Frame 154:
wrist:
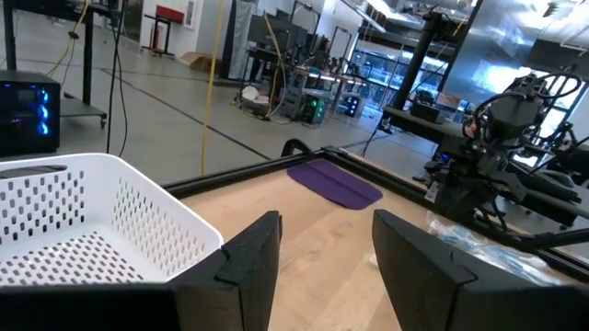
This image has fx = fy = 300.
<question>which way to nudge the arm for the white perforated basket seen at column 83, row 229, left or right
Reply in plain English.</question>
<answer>The answer is left.</answer>
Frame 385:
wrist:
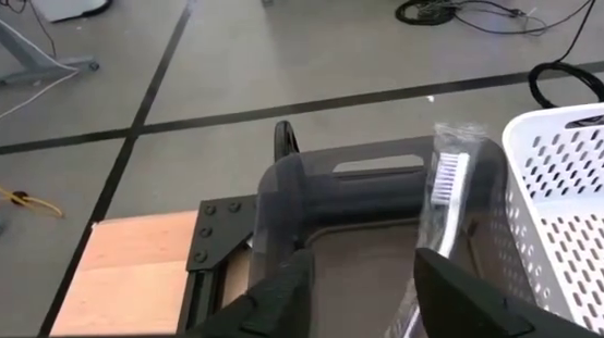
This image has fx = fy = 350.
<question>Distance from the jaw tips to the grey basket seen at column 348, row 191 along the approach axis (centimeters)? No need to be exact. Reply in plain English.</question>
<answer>13 cm along the approach axis.</answer>
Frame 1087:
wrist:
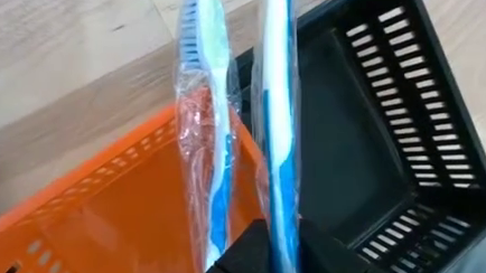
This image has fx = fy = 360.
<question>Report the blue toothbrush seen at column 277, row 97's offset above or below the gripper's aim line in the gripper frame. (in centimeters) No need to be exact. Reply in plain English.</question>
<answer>It's 4 cm up.</answer>
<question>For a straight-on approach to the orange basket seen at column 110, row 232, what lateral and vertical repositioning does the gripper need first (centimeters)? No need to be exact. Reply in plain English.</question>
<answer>Approximately 8 cm to the left and 4 cm down.</answer>
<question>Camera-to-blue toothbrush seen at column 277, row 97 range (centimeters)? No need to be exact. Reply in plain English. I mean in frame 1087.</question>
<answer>It's about 9 cm away.</answer>
